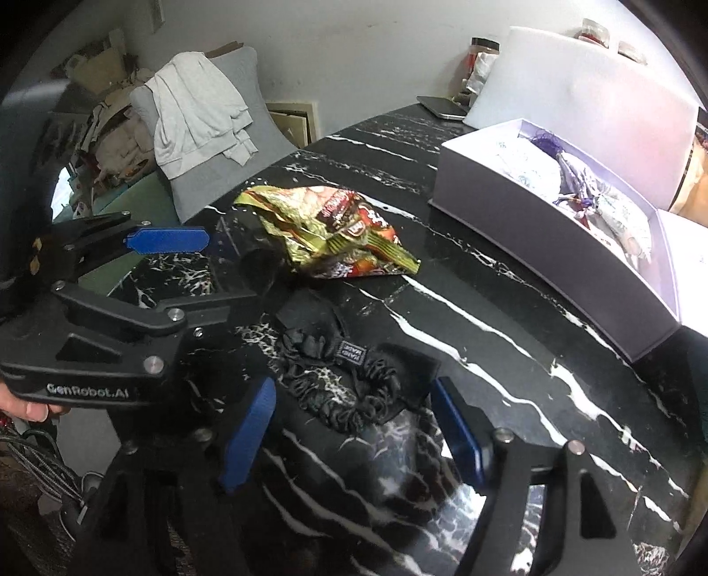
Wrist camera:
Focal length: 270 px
Find the distance between the gift box seen at (544, 247) and the camera. Give it in mm. (Use 'N/A' if it's out of view.)
roughly 155 mm
What's the distance to the point at (274, 95) from the camera position? Give it in mm.
roughly 800 mm
Point to a snack wrapper. (Use 'N/A' if it's out of view.)
(327, 233)
